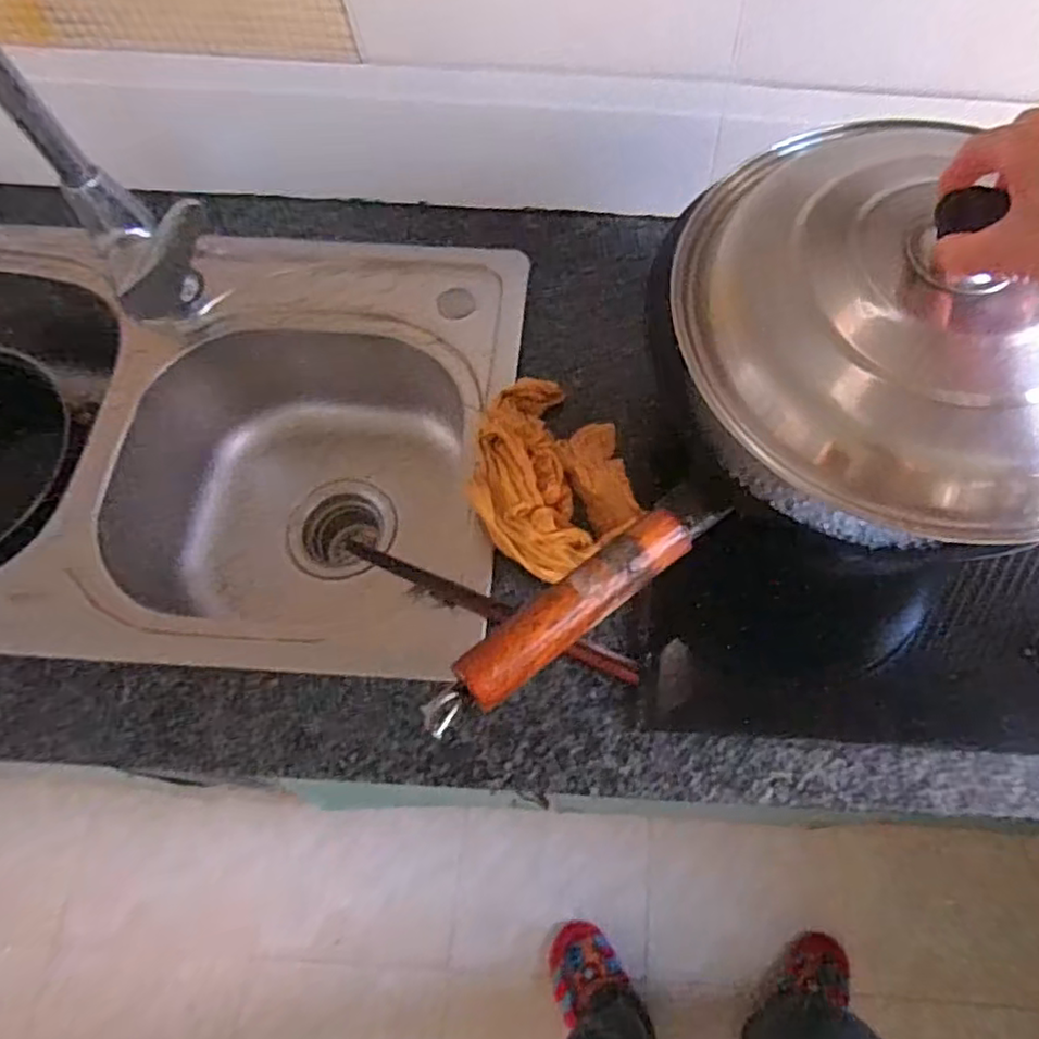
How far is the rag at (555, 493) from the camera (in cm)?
59.7
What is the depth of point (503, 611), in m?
0.561
